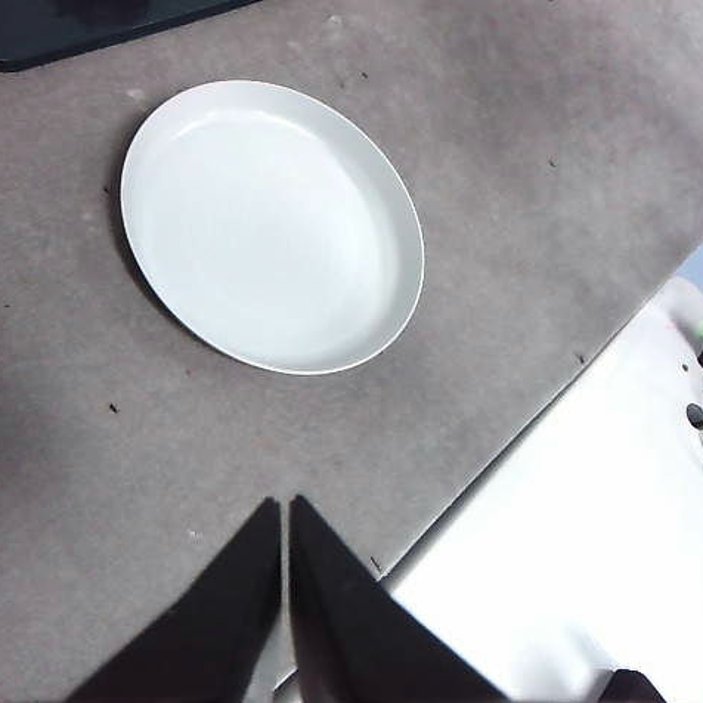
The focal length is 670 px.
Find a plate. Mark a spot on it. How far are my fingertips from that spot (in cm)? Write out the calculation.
Where the fingertips would meet: at (291, 516), depth ≈ 12.3 cm
Plate: at (271, 220), depth ≈ 40.0 cm
Forward = object depth - fingertip depth = 40.0 - 12.3 = 27.7 cm
Right of the fingertips ≈ -1.0 cm
Down from the fingertips ≈ -11.0 cm
Distance = √(forward² + right² + down²) = √(27.7² + (-1.0)² + (-11.0)²) = 29.8 cm
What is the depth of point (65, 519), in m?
0.30
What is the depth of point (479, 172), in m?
0.49
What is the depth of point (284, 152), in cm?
42.0
